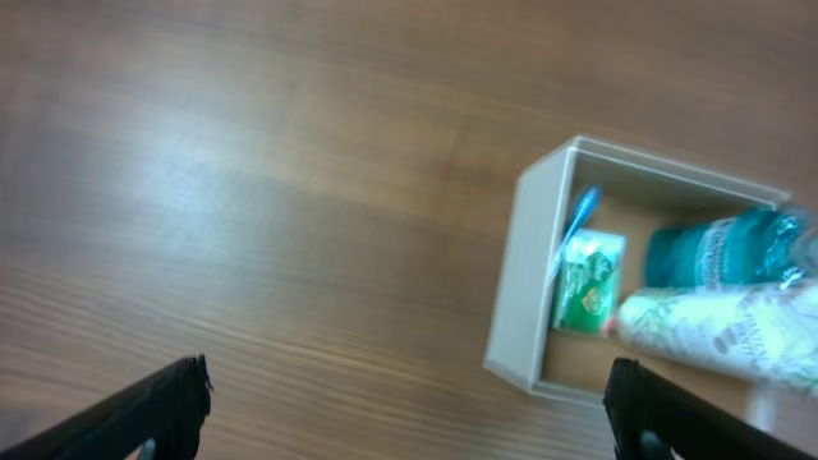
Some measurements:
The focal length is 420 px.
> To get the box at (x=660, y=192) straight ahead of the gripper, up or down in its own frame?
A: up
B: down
B
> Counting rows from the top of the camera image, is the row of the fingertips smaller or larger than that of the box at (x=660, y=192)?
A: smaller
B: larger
B
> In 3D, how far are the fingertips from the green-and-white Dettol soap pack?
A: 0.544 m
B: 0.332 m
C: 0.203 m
B
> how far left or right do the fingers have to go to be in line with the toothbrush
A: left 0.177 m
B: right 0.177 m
B
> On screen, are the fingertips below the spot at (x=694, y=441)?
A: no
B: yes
A
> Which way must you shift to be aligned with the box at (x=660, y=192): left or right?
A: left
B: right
B
